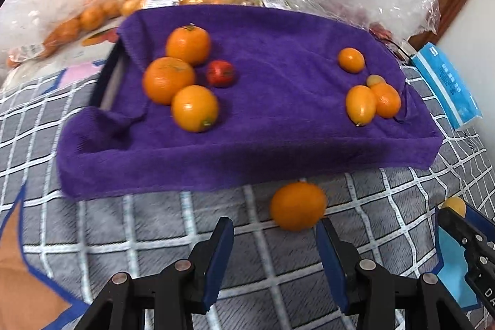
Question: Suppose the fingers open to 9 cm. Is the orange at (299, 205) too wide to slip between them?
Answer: No

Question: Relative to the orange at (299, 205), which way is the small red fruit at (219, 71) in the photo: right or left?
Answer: Left

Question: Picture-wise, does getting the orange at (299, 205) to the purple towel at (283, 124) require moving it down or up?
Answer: Up

